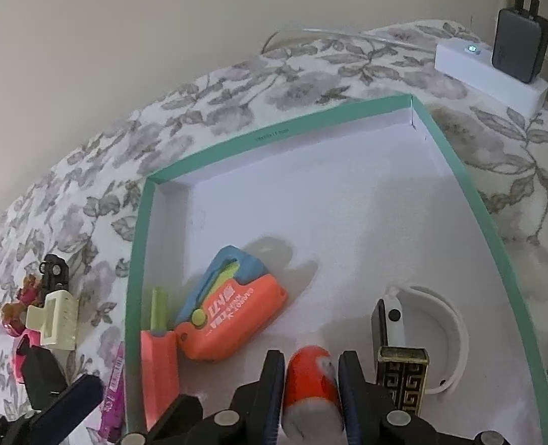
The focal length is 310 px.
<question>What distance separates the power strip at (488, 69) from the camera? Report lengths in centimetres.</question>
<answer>21.4</answer>
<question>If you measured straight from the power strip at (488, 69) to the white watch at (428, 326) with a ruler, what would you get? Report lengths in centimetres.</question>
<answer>24.5</answer>
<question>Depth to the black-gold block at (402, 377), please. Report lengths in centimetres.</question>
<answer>10.2</answer>
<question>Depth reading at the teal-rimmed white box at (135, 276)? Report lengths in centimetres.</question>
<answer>20.9</answer>
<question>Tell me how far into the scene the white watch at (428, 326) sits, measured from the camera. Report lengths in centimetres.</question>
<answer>14.5</answer>
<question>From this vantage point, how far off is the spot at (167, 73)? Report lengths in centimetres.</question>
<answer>42.4</answer>
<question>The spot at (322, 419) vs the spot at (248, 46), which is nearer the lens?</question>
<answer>spot at (322, 419)</answer>
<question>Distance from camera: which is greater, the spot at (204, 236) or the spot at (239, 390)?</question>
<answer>spot at (204, 236)</answer>
